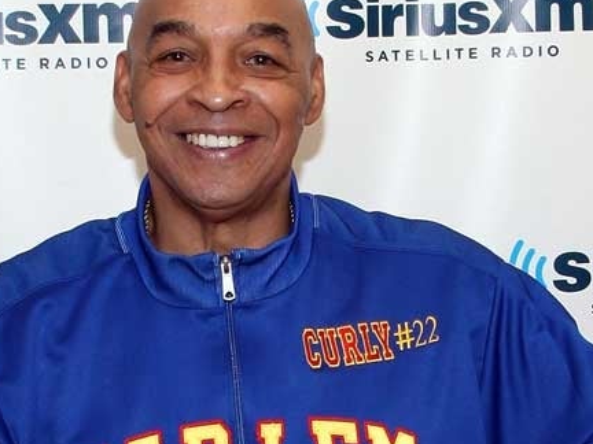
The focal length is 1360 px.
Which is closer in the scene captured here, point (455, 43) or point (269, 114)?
point (269, 114)

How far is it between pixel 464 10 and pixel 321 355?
0.73m

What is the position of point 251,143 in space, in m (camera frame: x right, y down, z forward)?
(-0.05, -0.09, 1.62)

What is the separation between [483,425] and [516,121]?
63cm

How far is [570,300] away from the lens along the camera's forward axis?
214 cm

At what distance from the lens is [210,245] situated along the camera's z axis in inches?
66.6

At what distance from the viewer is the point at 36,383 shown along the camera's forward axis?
1601 millimetres

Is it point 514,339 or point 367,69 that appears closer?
point 514,339

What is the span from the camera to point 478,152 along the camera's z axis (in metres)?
2.12

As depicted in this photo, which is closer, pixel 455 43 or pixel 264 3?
pixel 264 3

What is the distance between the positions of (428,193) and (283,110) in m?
0.56

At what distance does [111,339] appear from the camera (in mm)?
1623

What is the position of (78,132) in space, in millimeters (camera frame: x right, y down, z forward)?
(-334, -138, 2087)

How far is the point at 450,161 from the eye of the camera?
213cm

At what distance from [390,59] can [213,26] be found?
0.56 metres

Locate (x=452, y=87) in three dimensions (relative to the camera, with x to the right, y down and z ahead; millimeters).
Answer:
(240, -208, 2117)

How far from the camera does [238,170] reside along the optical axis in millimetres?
1599

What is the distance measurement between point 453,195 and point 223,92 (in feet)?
2.13

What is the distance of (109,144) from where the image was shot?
210 cm

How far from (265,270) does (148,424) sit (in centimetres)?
23

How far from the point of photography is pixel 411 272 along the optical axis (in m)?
1.69
